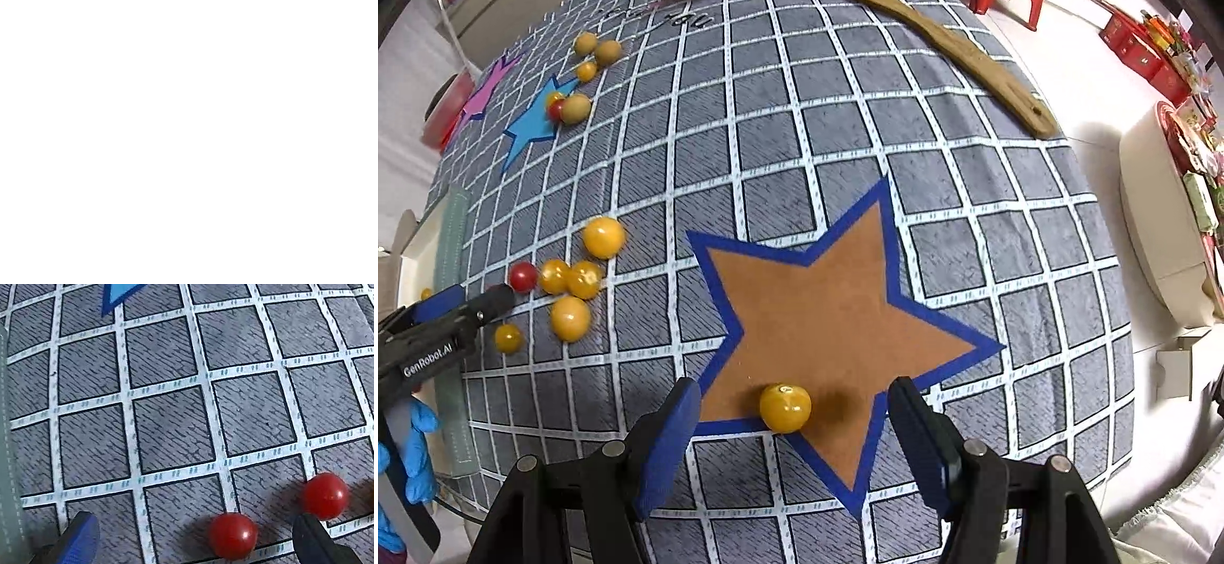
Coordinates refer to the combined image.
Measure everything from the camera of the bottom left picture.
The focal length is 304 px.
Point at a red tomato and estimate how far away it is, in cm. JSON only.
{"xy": [233, 535], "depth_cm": 11.3}
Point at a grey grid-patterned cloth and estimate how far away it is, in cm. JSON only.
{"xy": [242, 354], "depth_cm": 14.9}
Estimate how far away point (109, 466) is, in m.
0.137
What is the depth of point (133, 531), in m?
0.128
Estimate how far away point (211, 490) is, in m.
0.133
